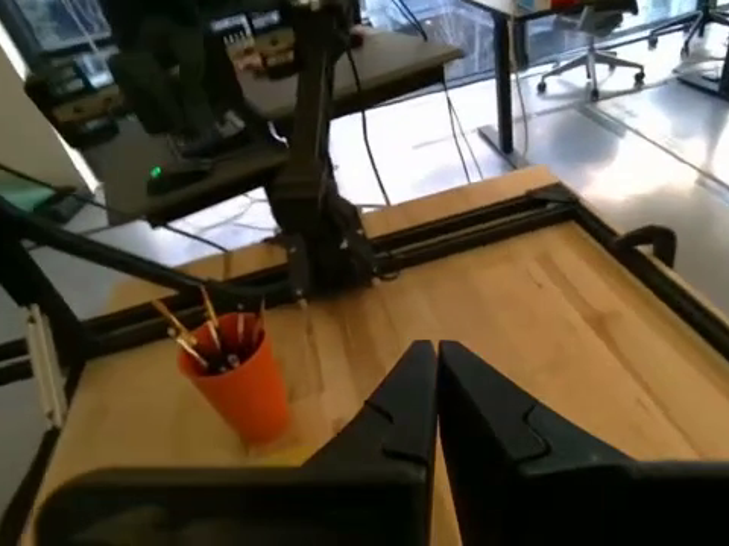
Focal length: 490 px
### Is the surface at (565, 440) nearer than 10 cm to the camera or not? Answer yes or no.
yes

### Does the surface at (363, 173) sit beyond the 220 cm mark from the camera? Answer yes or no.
yes

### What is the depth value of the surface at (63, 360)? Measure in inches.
27 in

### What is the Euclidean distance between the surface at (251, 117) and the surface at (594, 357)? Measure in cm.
82 cm

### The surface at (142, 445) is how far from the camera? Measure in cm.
56 cm

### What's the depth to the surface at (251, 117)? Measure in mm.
1033 mm

